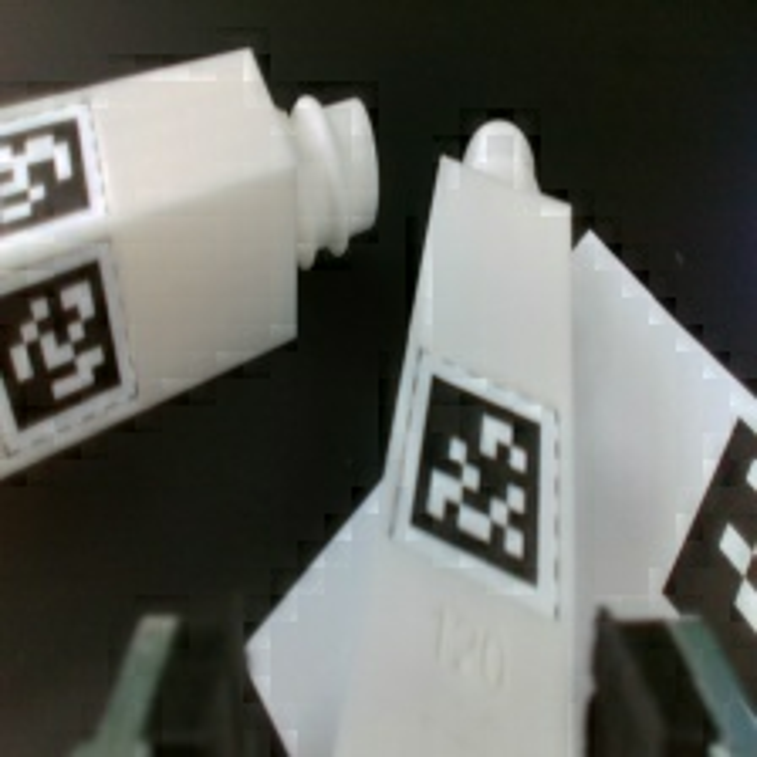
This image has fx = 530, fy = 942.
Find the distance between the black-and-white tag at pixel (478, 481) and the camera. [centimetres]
8.7
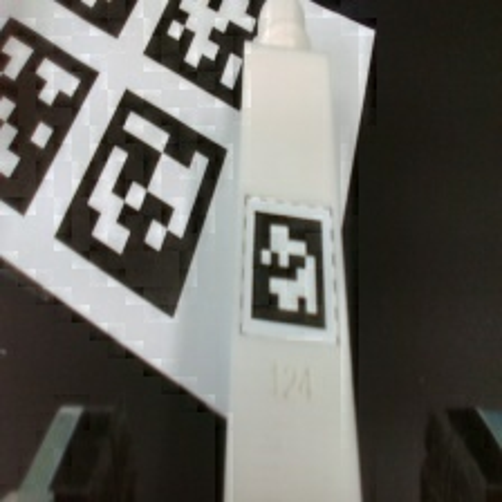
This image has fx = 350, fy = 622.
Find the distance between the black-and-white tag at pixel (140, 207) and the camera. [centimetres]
13.6
